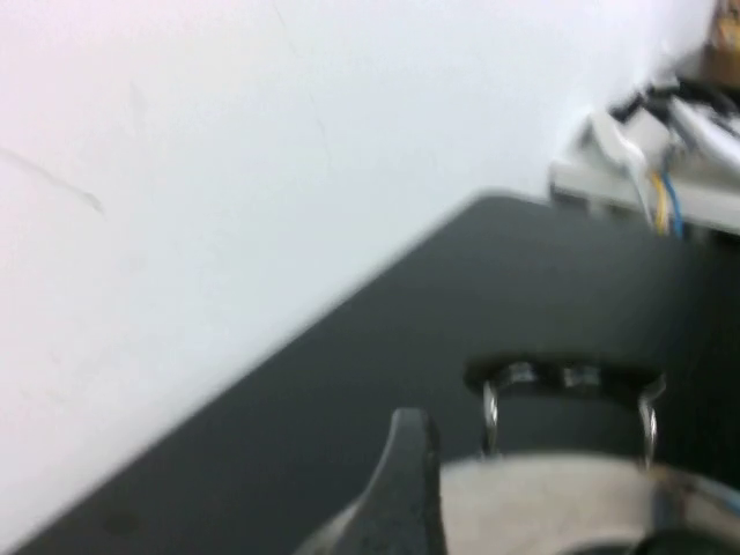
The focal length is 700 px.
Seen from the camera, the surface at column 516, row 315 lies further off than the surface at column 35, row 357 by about 28.3 cm.
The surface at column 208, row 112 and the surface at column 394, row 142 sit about 24.6 cm from each other.
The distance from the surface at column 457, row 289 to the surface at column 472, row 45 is 25.7 cm.
